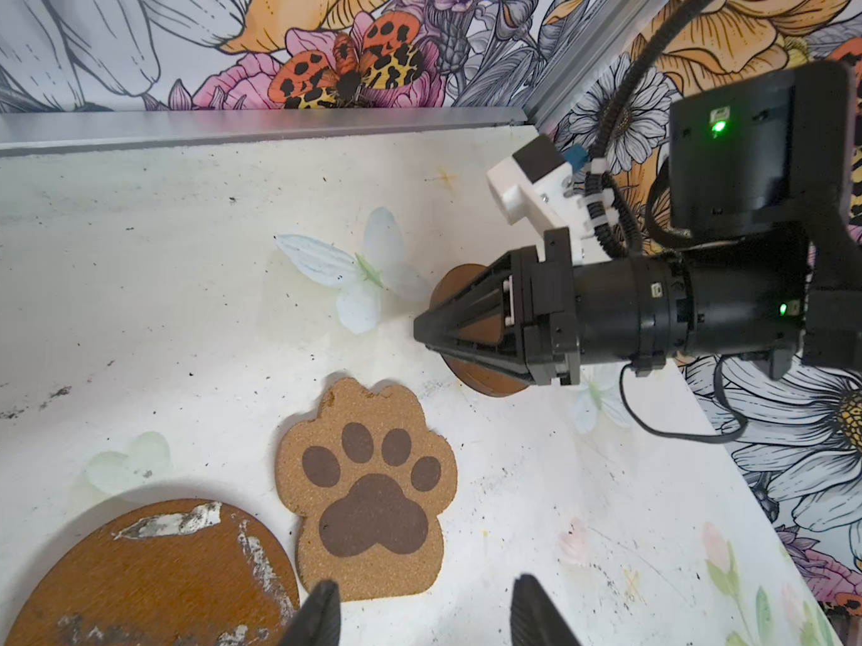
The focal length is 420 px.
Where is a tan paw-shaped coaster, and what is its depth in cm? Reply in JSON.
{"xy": [366, 469], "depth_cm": 25.8}
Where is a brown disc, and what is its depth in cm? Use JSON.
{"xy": [148, 629], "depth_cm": 17.9}
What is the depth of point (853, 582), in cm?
52.4
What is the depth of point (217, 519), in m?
0.204
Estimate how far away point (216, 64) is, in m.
0.292
